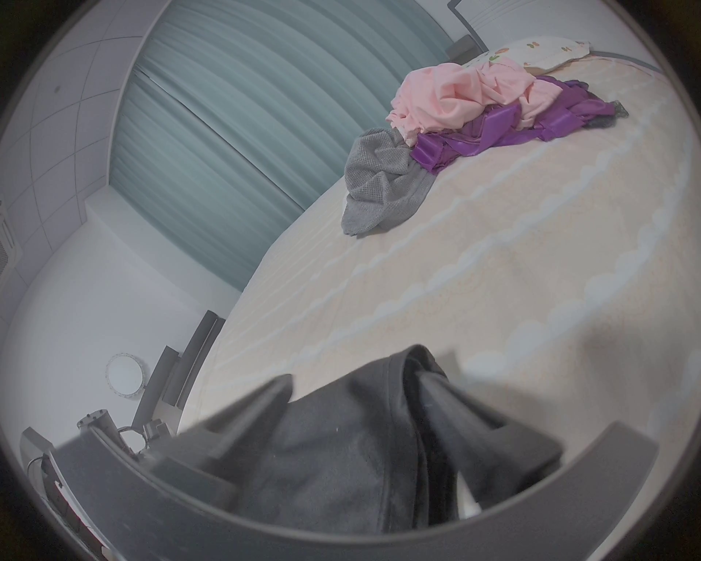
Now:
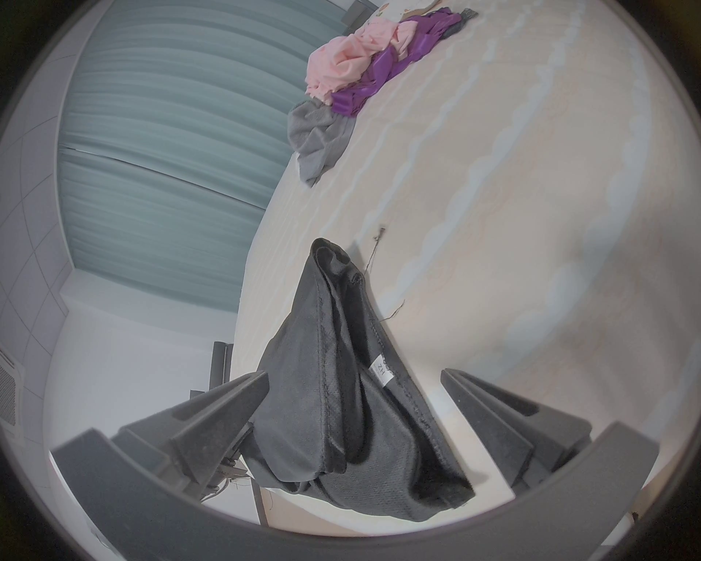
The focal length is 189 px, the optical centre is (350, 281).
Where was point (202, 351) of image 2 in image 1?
[192, 313]
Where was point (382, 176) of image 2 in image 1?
[448, 339]
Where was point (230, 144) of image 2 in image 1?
[295, 135]
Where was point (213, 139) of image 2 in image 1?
[280, 123]
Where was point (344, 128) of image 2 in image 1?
[417, 185]
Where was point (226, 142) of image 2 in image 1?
[292, 132]
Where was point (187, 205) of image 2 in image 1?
[233, 176]
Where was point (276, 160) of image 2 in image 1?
[334, 170]
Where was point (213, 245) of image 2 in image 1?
[243, 223]
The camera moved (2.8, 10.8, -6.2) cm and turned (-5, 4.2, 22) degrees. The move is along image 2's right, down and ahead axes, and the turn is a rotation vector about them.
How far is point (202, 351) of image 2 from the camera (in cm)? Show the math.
Same point in image 1: (192, 313)
Lens distortion: too large to triangulate
Depth ≈ 193.0 cm
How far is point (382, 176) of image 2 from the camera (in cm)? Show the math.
Same point in image 1: (448, 339)
Lens distortion: too large to triangulate
Depth ≈ 17.6 cm
